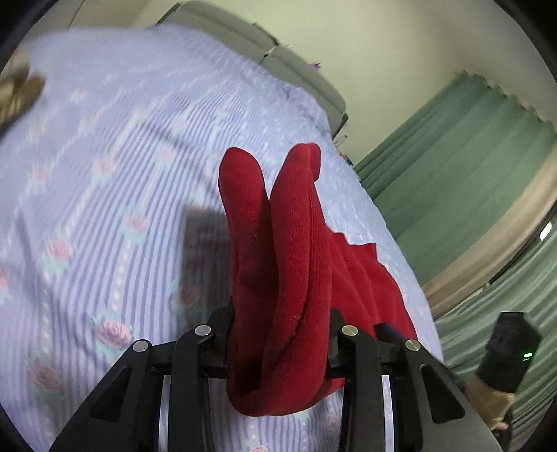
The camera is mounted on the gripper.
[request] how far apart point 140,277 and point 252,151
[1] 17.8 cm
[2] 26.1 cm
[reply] [2] 26.1 cm
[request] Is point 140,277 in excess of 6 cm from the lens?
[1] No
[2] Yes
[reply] [2] Yes
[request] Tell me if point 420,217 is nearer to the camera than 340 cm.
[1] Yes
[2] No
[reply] [1] Yes
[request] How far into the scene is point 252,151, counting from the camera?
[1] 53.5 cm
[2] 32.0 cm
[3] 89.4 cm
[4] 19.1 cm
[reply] [2] 32.0 cm
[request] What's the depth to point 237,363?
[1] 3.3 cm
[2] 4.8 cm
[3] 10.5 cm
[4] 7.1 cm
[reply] [4] 7.1 cm
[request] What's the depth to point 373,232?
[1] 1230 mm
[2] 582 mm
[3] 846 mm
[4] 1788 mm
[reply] [2] 582 mm
